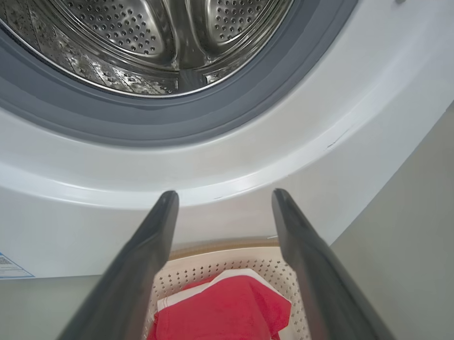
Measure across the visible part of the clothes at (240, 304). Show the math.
True size ≈ 19.7 cm
Edge pixels: (157, 304), (291, 304)
Size in the image = 291 − 157 = 134 px
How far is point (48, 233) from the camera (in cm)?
29.9
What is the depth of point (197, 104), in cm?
24.6
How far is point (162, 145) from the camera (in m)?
0.249
